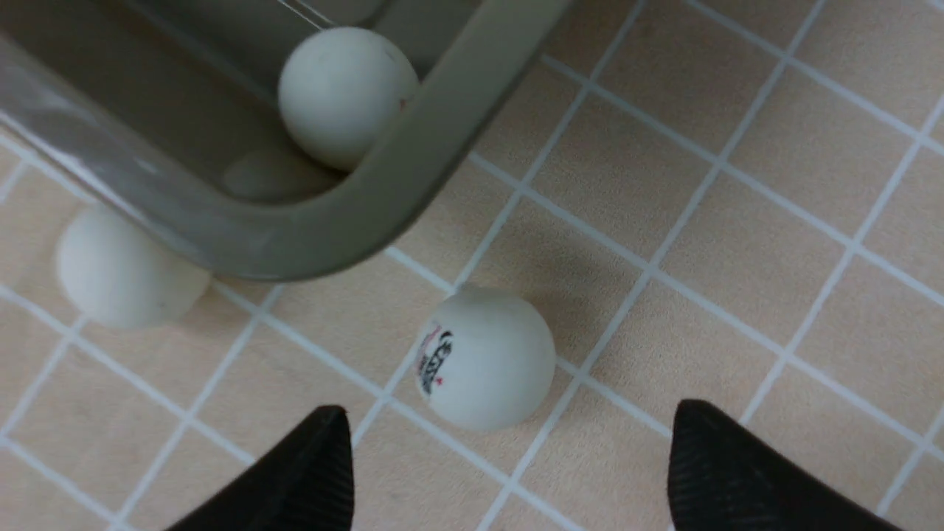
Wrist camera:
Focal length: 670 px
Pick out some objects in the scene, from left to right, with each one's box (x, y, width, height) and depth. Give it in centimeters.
white ping pong ball: [56, 205, 155, 124], 18.1 cm
white ping pong ball: [278, 27, 142, 145], 18.1 cm
white ping pong ball: [414, 286, 142, 145], 16.9 cm

